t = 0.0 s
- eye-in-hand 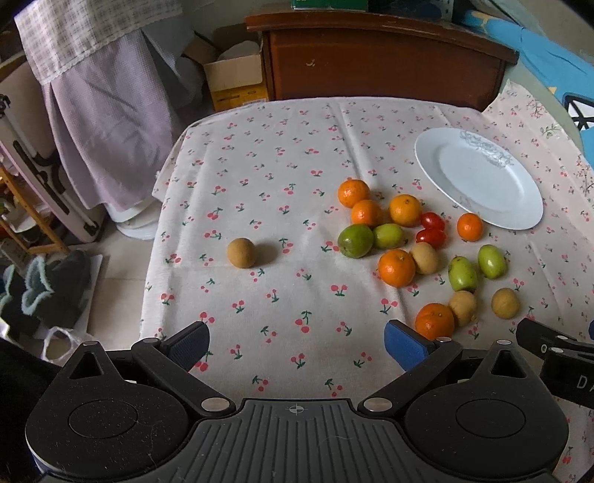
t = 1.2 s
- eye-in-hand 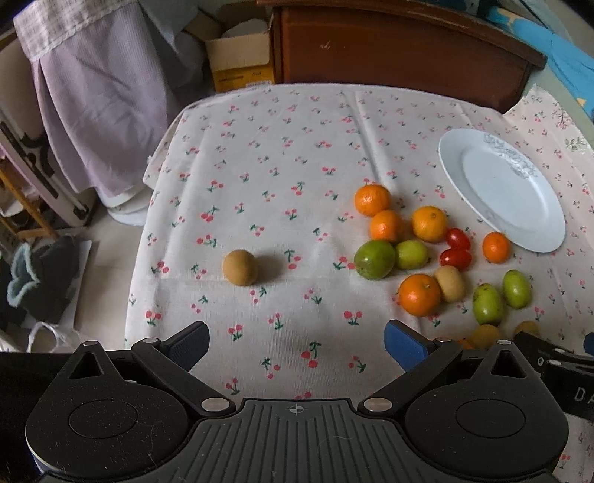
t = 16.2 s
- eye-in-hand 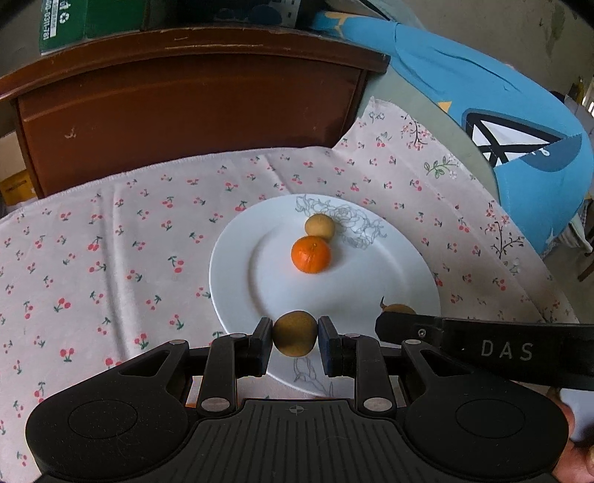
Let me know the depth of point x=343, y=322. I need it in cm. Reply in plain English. The image puts point x=343, y=322 at a depth of 20.9 centimeters.
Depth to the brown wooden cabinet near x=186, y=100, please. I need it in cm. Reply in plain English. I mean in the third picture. From the look of it, the brown wooden cabinet near x=186, y=100 is 24.6 centimeters from the camera.
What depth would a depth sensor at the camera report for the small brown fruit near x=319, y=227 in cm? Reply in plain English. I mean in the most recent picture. The distance from the camera to the small brown fruit near x=319, y=227 is 24.1 centimeters.
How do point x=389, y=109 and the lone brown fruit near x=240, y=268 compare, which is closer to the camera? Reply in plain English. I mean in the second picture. Between point x=389, y=109 and the lone brown fruit near x=240, y=268, the one that comes first in depth is the lone brown fruit near x=240, y=268.
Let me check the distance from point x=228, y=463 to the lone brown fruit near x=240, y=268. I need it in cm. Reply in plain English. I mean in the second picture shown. Measured in 3D, the distance from point x=228, y=463 to the lone brown fruit near x=240, y=268 is 15.8 centimeters.
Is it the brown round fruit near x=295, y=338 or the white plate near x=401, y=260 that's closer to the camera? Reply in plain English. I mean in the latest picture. Comparing how far the brown round fruit near x=295, y=338 and the white plate near x=401, y=260 are from the camera, the nearer is the brown round fruit.
